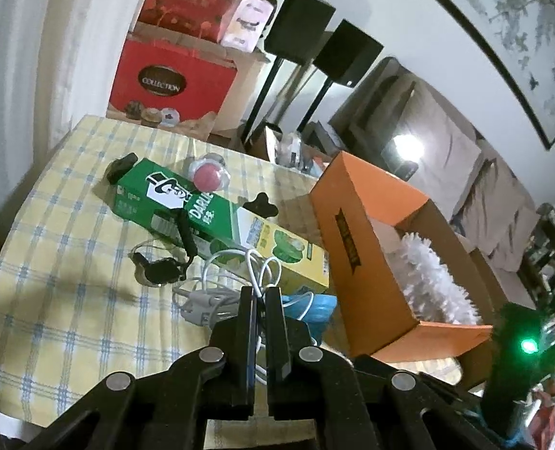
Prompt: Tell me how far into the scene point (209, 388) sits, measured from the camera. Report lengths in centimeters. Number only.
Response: 6.9

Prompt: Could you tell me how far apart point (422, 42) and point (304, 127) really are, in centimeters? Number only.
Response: 69.9

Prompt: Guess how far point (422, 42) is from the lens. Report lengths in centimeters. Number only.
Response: 103.3

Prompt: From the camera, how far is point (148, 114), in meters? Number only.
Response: 0.640

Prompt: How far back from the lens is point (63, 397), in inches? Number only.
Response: 5.6

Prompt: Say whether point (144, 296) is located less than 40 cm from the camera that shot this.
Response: yes

